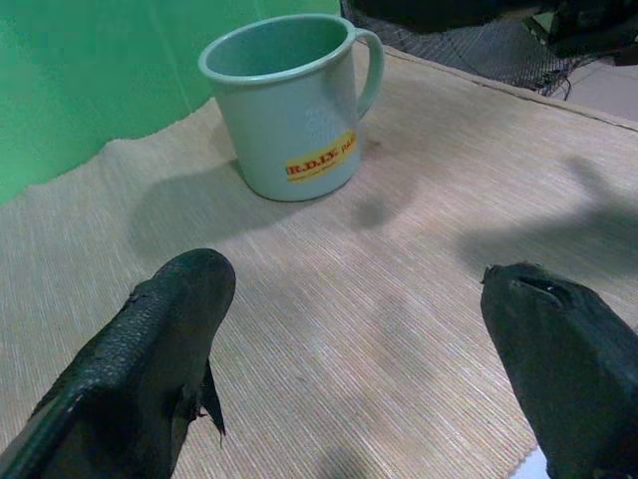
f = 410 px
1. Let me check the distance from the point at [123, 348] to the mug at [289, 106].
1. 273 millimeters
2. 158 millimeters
2
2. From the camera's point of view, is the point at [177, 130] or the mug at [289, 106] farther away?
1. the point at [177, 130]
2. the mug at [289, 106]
1
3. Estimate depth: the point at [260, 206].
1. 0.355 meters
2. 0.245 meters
2
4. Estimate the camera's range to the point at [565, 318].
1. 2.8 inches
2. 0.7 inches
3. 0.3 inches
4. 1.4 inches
1
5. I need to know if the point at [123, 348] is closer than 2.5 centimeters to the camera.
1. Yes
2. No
2
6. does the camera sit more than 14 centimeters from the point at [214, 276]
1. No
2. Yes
1
